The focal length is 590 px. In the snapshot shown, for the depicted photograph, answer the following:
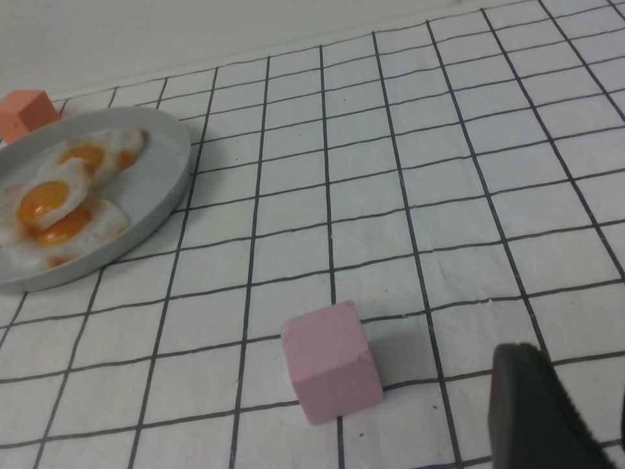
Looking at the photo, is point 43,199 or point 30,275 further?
point 43,199

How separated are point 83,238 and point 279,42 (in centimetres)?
26.3

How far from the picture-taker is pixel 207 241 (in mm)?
370

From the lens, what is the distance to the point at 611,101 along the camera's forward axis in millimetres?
375

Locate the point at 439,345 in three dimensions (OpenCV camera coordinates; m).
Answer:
(0.060, 0.052, 0.274)

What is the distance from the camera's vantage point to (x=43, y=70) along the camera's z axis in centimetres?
56.6

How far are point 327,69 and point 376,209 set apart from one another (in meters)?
0.187

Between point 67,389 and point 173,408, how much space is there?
0.064 m

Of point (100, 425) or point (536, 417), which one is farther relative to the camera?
point (100, 425)

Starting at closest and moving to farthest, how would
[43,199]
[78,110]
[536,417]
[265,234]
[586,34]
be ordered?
[536,417] → [265,234] → [43,199] → [586,34] → [78,110]

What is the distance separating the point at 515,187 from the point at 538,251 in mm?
53

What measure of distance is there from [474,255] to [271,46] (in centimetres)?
32.2

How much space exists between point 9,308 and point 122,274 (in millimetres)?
71

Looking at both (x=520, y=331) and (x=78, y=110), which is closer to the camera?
(x=520, y=331)

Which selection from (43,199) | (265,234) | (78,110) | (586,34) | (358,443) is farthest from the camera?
(78,110)

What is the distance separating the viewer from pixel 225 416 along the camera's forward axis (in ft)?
0.905

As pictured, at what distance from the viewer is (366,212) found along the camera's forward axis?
354mm

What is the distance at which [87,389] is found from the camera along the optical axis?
1.006ft

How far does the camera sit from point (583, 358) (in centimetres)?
25.2

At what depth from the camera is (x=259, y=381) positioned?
0.285 metres

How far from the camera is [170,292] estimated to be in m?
0.345

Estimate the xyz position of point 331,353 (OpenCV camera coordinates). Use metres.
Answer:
(0.008, 0.049, 0.244)

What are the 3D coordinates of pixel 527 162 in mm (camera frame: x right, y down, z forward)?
(130, -44, 352)
